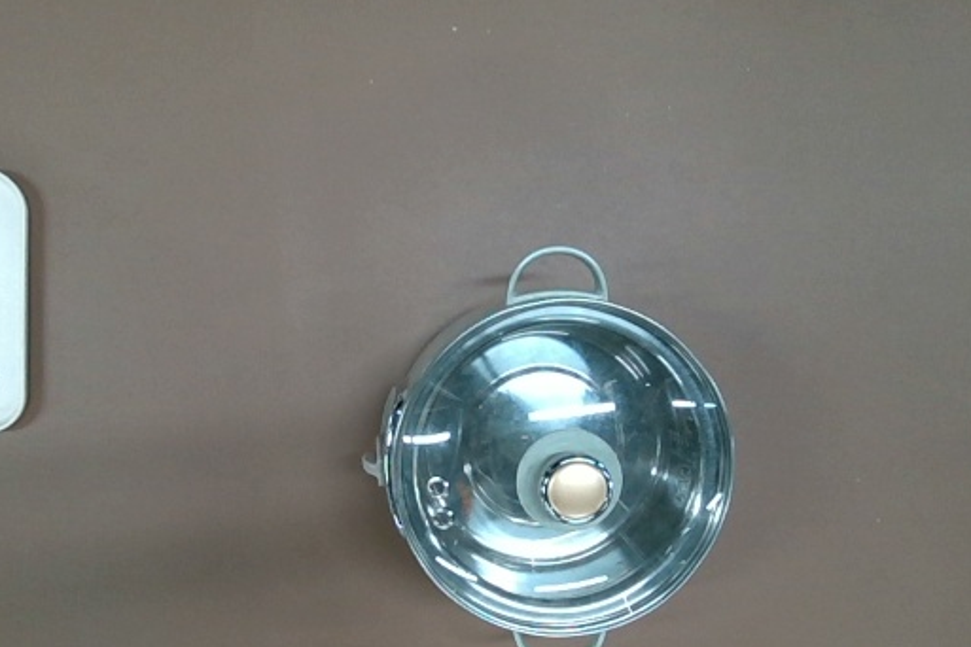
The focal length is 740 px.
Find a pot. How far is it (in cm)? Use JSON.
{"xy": [557, 481], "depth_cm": 46.1}
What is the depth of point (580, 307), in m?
0.504
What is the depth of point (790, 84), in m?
0.608
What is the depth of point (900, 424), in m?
0.646
